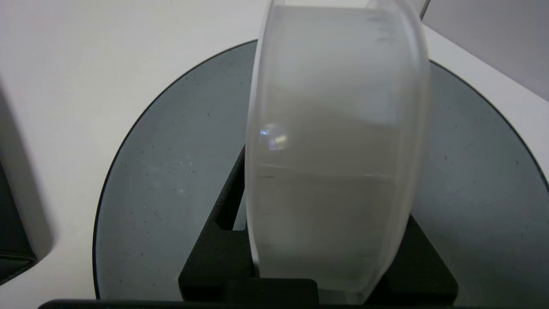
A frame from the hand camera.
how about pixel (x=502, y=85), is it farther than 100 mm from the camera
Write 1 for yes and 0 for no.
1
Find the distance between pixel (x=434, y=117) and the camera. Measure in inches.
7.5 in
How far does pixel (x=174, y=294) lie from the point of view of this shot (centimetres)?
14.2 cm
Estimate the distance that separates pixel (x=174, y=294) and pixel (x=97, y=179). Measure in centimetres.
10.0 cm
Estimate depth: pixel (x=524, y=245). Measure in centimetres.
15.4 cm
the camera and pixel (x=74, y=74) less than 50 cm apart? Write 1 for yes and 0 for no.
1
